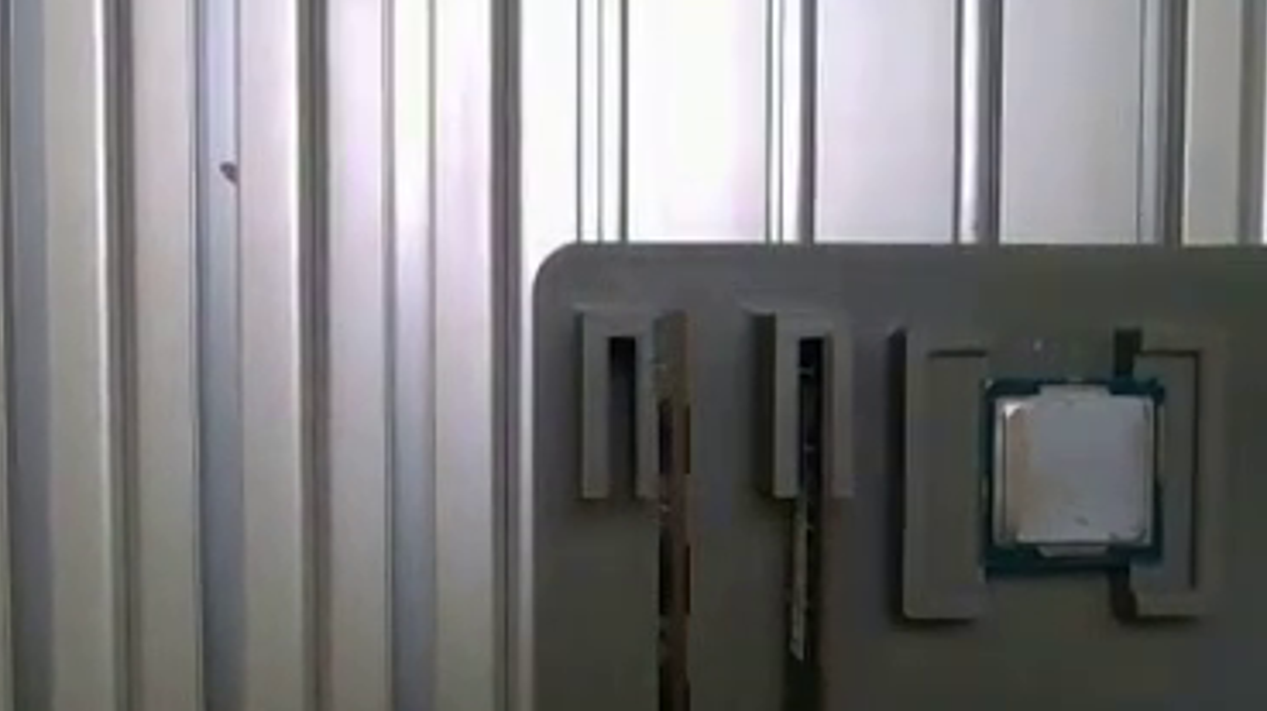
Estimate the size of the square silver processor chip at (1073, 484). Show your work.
Real span ≈ 3.4 cm
Opposite edges: (1073, 386), (1073, 554)
Apparent span = 554 - 386 = 168 px
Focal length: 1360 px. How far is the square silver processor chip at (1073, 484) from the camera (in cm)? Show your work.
Distance = focal length · real span / apparent span = 1360 · 3.4 / 168 = 27.5 cm
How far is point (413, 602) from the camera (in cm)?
28.5
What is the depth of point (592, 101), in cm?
28.1
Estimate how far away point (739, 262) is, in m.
0.28
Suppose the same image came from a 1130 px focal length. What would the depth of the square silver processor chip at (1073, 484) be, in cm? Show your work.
Distance = focal length · real span / apparent span = 1130 · 3.4 / 168 = 22.9 cm
